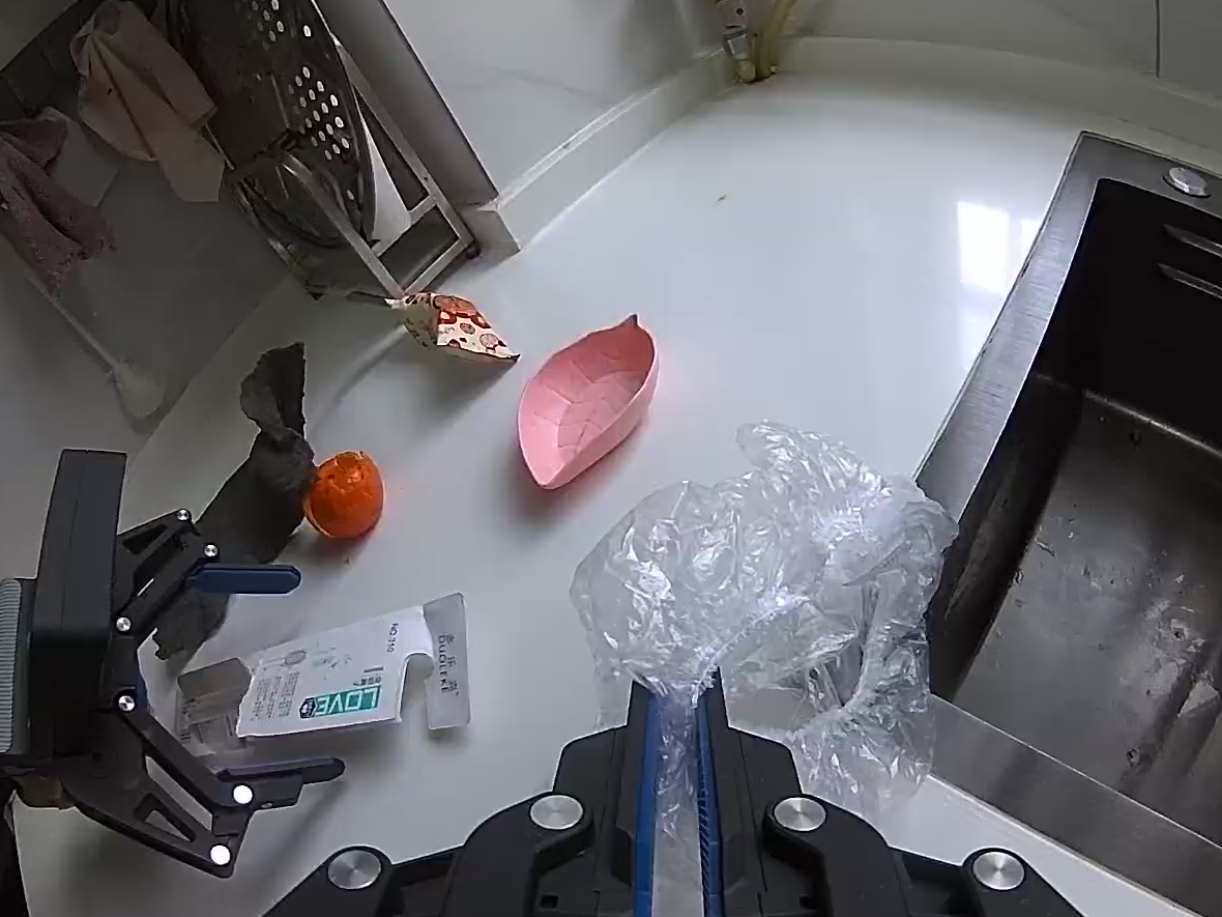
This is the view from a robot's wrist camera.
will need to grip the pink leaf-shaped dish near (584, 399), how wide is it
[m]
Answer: 0.08 meters
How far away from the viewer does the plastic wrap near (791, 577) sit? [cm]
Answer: 12 centimeters
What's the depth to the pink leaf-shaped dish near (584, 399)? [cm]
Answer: 30 centimeters
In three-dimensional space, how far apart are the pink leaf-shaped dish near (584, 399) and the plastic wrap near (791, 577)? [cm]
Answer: 21 centimeters
